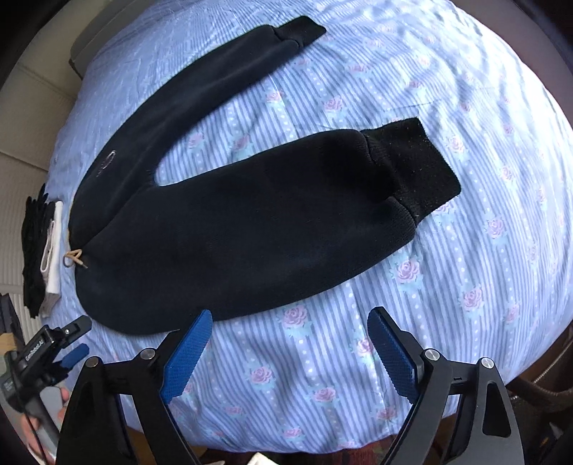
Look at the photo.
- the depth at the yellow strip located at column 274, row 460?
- Yellow strip not found.
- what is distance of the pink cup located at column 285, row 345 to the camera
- No pink cup in view.
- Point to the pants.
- column 233, row 222
